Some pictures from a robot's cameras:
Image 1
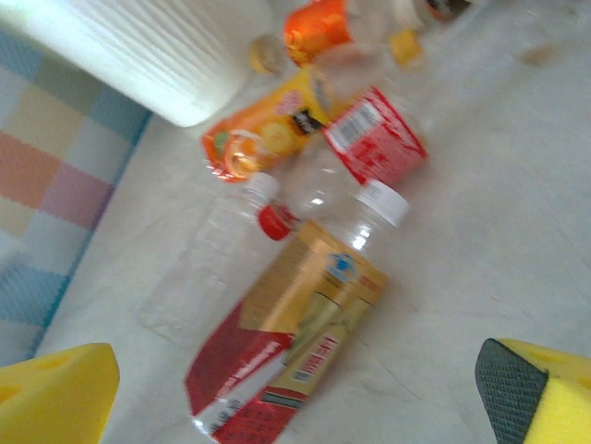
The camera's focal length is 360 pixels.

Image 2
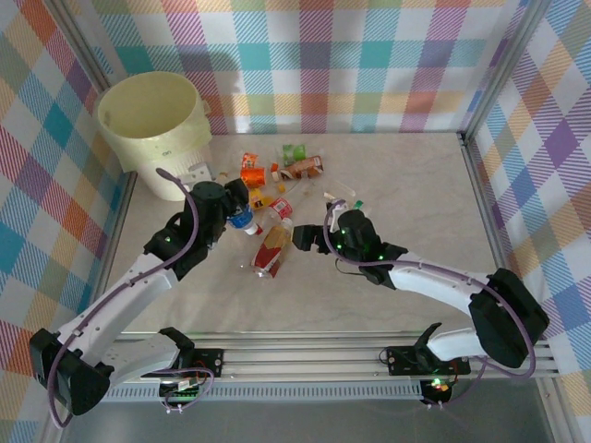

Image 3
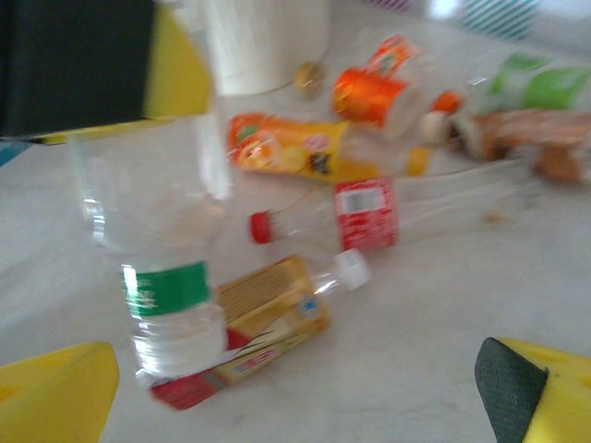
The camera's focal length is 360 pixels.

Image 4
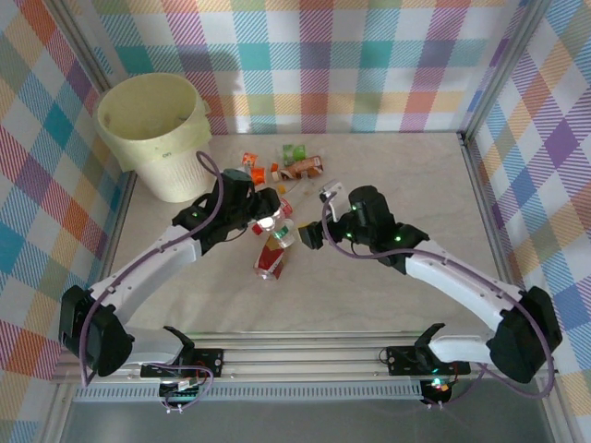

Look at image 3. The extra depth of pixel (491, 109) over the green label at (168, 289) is 22.1 cm.
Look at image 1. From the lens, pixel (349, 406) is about 22.6 cm away.
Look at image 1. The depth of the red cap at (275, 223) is 27.3 cm.
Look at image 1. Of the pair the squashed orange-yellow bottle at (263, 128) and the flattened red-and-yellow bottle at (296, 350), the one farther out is the squashed orange-yellow bottle.
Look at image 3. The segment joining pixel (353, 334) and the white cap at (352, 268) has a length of 5.9 cm.
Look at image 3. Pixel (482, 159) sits 36.3 cm from the camera.
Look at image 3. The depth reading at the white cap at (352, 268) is 28.5 cm.
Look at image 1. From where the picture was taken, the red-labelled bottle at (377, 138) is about 22.6 cm away.
